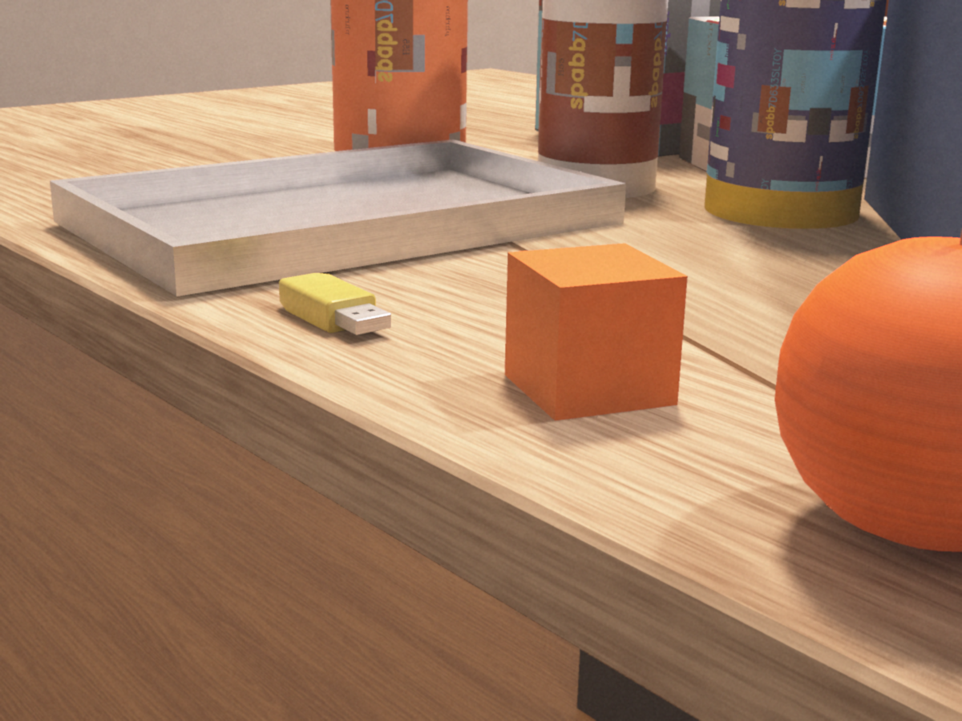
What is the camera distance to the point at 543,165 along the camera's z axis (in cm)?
51.7

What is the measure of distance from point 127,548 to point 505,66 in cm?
246.6

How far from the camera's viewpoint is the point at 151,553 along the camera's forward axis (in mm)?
1690

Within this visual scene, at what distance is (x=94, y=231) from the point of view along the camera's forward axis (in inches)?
17.20

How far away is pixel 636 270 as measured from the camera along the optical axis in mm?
300

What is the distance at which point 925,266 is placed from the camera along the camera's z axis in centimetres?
21.6

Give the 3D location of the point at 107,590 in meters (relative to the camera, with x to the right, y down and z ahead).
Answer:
(-0.490, 0.302, 1.593)

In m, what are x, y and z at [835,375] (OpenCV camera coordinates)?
(0.063, 0.003, 0.216)

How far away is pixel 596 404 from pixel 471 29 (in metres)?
3.639

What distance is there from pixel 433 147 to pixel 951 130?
238 millimetres

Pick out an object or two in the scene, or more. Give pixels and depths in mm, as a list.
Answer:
- tray [325, 199]: 507 mm
- USB stick [332, 304]: 353 mm

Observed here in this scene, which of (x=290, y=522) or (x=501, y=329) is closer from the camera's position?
(x=501, y=329)

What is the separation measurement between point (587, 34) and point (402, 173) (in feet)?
0.350

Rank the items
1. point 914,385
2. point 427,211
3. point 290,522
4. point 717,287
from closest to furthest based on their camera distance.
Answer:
point 914,385, point 717,287, point 427,211, point 290,522

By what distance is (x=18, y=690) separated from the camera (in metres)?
1.385

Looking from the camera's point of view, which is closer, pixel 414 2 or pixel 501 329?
pixel 501 329

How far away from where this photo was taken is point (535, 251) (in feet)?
1.037

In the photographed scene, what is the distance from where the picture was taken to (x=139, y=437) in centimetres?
206.5
